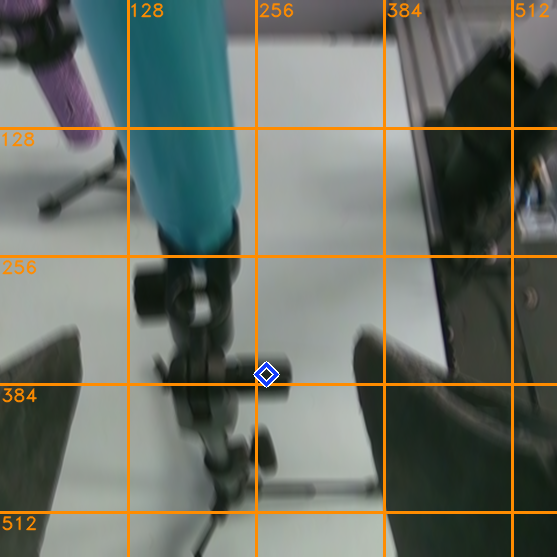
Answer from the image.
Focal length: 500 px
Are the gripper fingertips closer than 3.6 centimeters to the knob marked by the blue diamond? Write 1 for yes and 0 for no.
1
